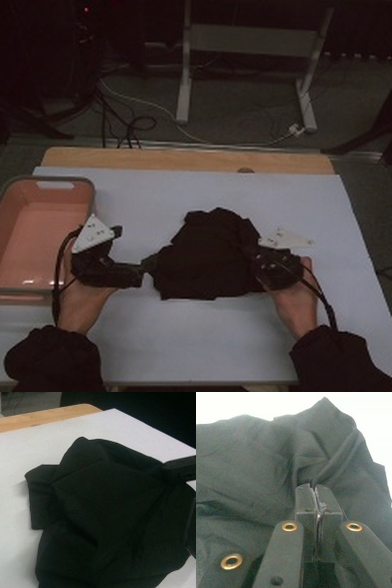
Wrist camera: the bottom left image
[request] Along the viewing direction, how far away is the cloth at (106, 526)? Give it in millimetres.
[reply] 235 millimetres.
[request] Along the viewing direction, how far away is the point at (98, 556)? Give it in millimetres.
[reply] 217 millimetres.
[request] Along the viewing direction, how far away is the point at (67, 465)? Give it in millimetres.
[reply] 280 millimetres.
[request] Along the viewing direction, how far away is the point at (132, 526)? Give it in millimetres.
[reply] 242 millimetres.
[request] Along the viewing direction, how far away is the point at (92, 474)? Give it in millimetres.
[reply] 264 millimetres.
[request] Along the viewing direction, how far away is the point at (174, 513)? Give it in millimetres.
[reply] 265 millimetres.
